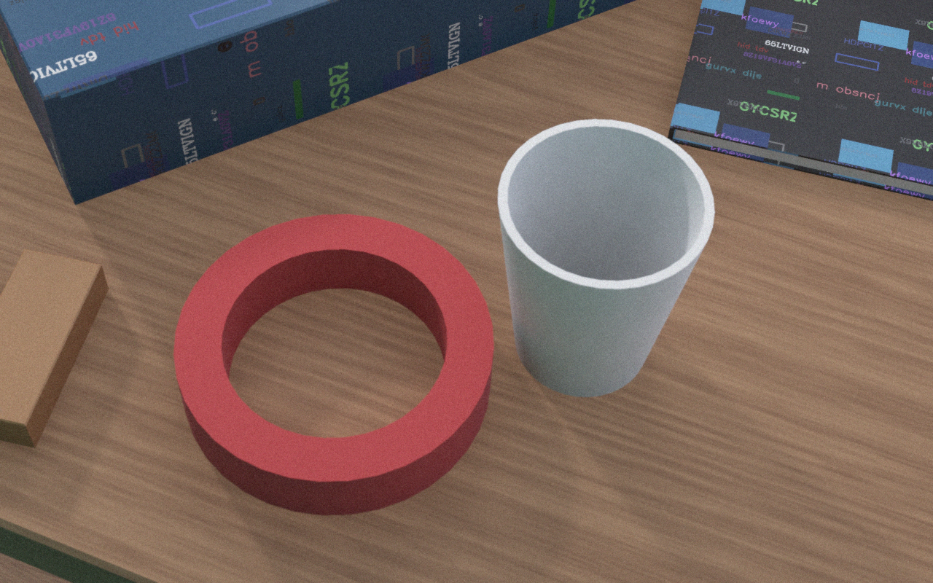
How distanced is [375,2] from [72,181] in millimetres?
131

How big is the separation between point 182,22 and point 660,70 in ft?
0.65

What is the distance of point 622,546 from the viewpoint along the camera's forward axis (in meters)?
0.47

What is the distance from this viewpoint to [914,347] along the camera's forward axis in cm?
51.7

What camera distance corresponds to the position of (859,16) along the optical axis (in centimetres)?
60.2

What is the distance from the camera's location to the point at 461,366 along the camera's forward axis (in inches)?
18.80

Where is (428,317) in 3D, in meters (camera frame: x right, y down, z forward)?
(-0.014, 0.009, 0.509)

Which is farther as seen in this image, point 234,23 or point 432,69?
point 432,69

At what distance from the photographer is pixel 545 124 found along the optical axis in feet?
1.88

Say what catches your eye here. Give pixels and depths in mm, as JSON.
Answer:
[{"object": "block", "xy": [42, 337], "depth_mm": 489}, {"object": "cup", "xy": [603, 231], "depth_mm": 501}]

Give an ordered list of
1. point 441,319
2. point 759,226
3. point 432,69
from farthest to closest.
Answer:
1. point 432,69
2. point 759,226
3. point 441,319

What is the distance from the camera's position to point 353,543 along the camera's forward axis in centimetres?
46.5

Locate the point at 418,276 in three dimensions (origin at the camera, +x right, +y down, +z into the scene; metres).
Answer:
(-0.017, -0.005, 0.498)

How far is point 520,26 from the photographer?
0.59m

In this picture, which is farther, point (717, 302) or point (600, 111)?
point (600, 111)

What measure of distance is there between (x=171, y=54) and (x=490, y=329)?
15.1cm

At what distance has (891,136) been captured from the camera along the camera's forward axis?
563 mm

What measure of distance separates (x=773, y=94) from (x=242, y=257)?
225mm
